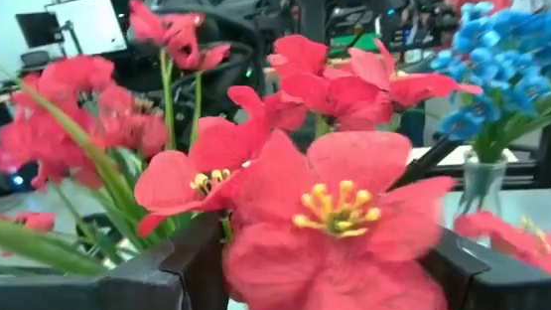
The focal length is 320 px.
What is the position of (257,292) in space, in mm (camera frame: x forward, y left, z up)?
(74, 4, -32)

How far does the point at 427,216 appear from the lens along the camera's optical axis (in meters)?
0.070

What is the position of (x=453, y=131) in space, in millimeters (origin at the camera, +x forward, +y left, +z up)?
(307, -170, 22)

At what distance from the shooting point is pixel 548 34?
0.286 meters

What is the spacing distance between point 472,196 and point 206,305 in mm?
417

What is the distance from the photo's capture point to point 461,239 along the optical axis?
0.072 meters

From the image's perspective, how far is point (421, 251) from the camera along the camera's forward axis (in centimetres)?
7.0

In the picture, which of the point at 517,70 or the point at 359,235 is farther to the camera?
the point at 517,70

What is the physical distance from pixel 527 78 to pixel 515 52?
0.104ft

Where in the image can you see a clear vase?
(479,185)

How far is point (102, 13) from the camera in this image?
4825mm

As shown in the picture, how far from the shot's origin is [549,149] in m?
0.488

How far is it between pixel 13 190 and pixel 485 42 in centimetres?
370.4

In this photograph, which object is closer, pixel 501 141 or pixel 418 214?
pixel 418 214

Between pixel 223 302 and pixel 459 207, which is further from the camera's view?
pixel 459 207

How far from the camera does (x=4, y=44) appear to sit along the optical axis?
3.978 metres

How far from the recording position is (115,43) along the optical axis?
16.351 ft

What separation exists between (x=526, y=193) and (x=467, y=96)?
333 millimetres
